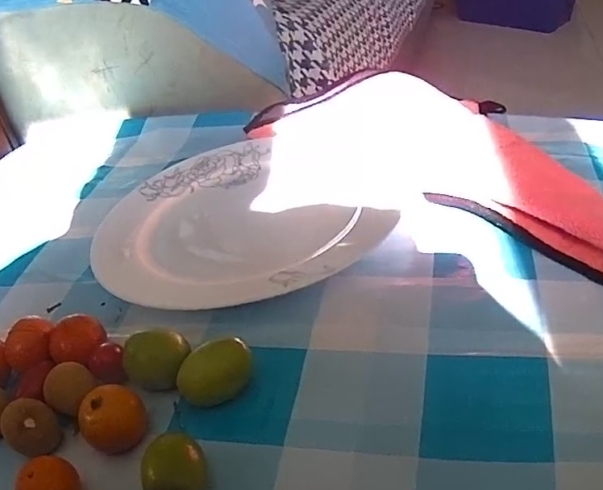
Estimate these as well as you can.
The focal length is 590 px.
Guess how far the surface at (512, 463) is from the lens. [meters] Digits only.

0.217

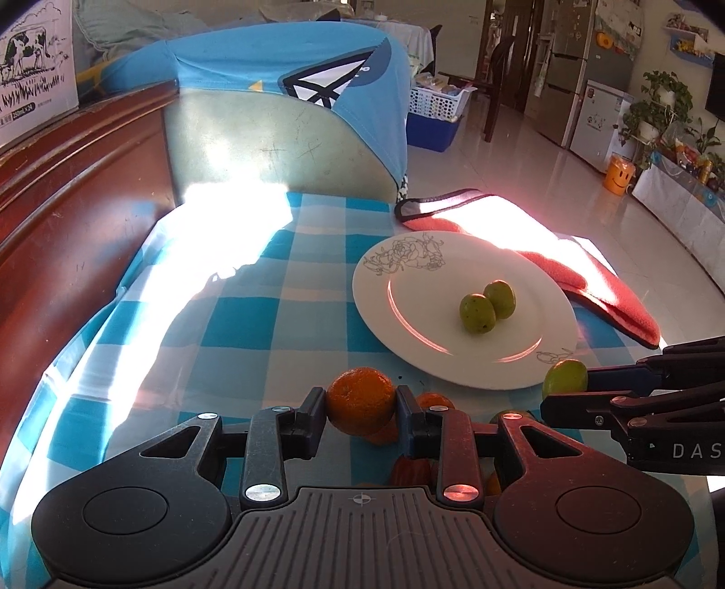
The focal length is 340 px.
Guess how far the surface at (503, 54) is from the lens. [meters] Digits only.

1.584

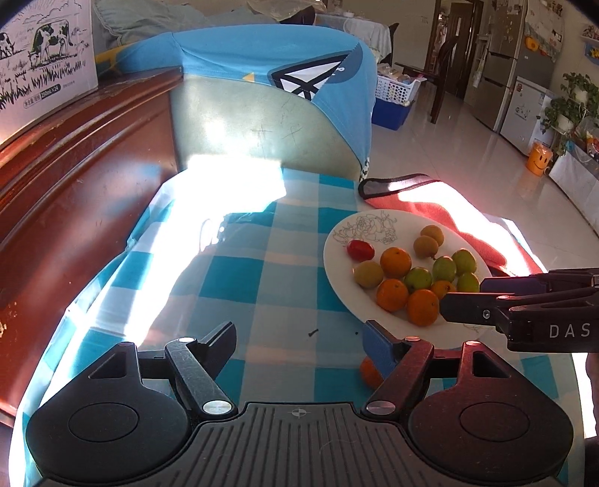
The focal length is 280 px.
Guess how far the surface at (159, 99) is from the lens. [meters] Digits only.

0.309

